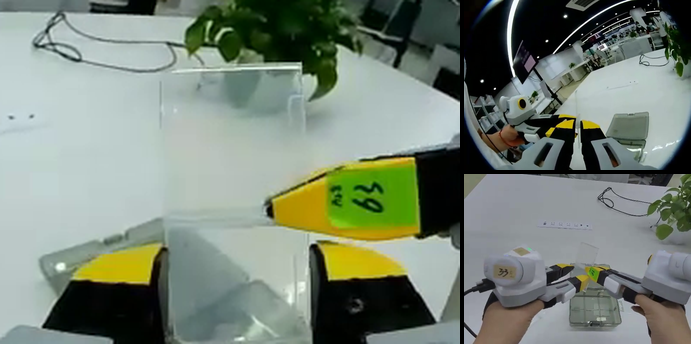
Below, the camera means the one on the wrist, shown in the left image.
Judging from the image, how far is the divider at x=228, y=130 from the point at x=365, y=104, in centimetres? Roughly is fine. Close to 98 centimetres.
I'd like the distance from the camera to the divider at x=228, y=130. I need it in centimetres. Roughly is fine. 14 centimetres.
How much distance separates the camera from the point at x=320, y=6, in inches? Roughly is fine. Roughly 24 inches.
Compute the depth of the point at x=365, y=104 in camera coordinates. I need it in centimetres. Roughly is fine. It's roughly 102 centimetres from the lens.
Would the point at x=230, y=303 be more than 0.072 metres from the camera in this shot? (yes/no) yes
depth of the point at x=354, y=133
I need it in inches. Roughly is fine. Looks like 32 inches.
